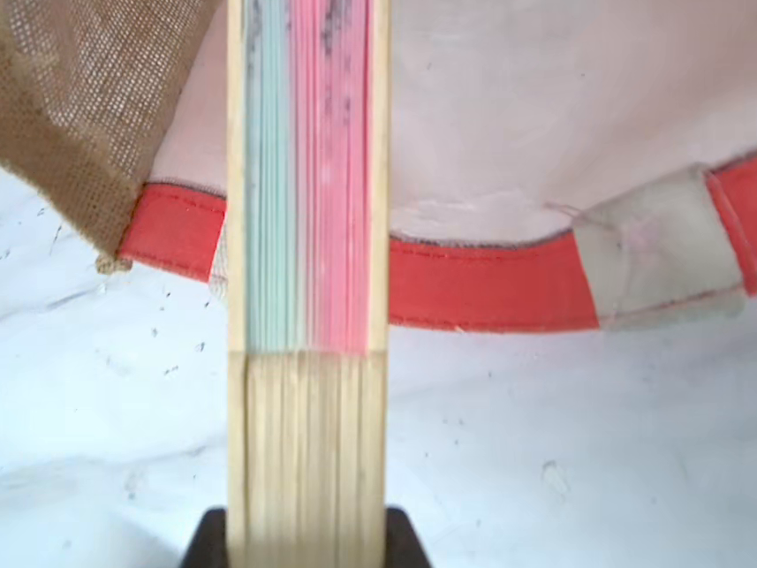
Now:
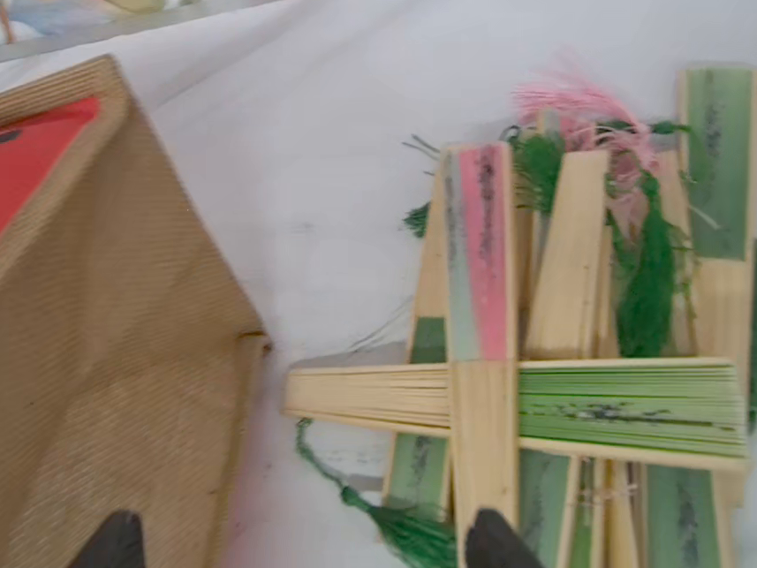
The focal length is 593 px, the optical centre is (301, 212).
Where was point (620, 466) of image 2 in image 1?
out of view
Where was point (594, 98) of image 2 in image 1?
out of view
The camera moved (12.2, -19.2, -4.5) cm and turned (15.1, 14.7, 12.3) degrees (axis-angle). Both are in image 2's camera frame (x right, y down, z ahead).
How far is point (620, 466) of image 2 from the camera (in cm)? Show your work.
In image 1: out of view, so can't triangulate
Depth by eye ≈ 25.0 cm
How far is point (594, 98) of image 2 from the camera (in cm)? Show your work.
In image 1: out of view, so can't triangulate
Depth by eye ≈ 35.3 cm
